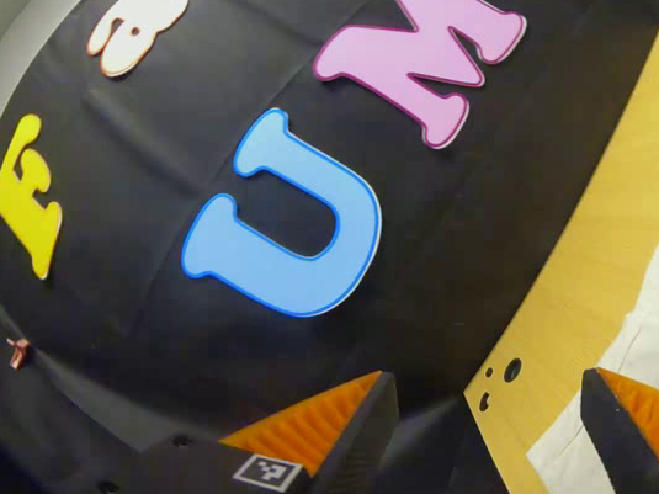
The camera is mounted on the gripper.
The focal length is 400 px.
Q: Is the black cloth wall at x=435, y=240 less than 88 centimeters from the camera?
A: Yes.
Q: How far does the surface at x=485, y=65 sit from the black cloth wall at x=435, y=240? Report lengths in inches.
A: Around 15.8 inches.
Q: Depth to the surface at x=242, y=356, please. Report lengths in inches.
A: Somewhere near 27.9 inches.
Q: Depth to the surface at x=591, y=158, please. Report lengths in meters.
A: Looks like 0.660 meters.
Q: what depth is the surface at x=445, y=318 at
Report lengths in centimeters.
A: The surface at x=445, y=318 sits about 72.0 centimeters away.
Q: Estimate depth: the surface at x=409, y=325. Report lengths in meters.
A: Close to 0.715 meters.
